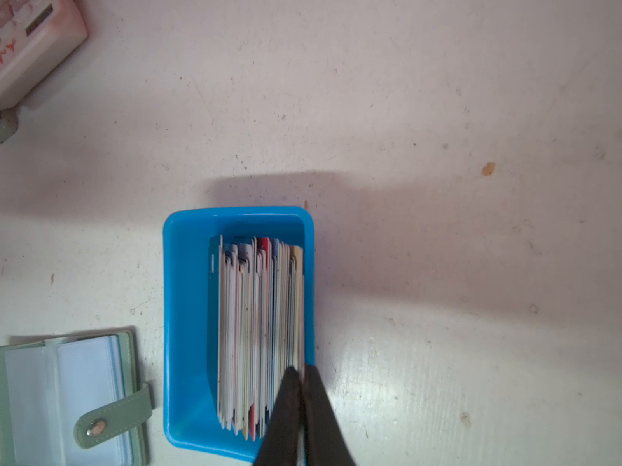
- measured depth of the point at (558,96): 15cm
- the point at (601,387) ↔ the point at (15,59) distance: 42cm
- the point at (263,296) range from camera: 14cm
